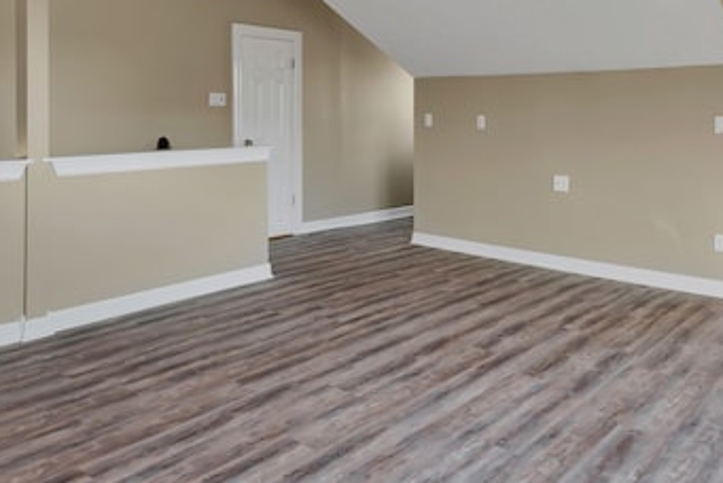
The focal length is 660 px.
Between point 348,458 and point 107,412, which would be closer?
point 348,458

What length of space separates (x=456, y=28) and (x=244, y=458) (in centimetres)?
385

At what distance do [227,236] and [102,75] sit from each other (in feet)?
5.94

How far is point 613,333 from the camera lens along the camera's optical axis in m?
3.84

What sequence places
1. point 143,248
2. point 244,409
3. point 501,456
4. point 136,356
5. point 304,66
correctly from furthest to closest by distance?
point 304,66 > point 143,248 > point 136,356 > point 244,409 > point 501,456

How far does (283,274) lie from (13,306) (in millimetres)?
1945

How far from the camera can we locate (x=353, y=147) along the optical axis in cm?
755

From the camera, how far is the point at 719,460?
2.45 meters

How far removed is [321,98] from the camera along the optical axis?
23.6ft

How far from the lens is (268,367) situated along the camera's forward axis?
138 inches

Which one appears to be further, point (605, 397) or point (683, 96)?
point (683, 96)

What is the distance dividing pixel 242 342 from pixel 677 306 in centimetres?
282

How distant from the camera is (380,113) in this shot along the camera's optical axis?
7815mm

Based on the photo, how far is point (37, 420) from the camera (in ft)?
10.0

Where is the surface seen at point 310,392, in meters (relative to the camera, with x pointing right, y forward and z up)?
(-0.22, 3.19, -0.69)

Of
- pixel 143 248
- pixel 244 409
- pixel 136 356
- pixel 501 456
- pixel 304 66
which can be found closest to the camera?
pixel 501 456

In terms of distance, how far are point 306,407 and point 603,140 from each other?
3.31m

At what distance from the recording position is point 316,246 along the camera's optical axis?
6497 millimetres

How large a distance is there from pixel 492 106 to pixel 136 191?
3096 millimetres

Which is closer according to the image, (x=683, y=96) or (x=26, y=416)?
(x=26, y=416)

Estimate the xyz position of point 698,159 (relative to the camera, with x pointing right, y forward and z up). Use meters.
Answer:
(2.45, 4.52, 0.59)

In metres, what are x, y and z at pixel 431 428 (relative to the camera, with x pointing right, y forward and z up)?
(0.30, 2.80, -0.76)

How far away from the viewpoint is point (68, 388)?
337cm
